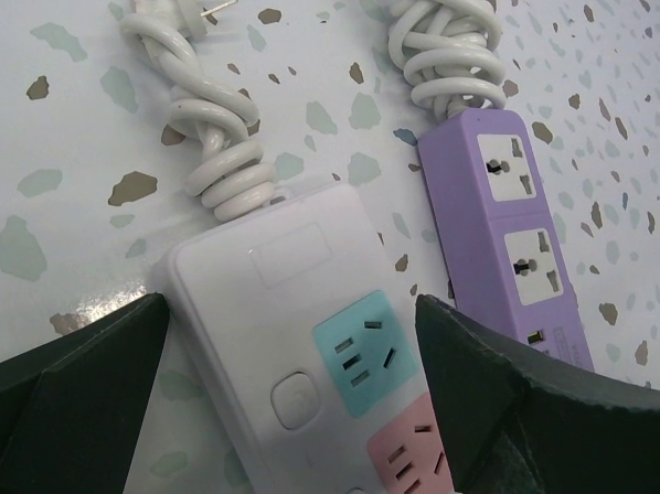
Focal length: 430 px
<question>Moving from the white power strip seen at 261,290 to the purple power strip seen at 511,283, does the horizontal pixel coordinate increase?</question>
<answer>yes</answer>
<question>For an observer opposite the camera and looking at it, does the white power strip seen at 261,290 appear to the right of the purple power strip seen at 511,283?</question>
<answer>yes</answer>
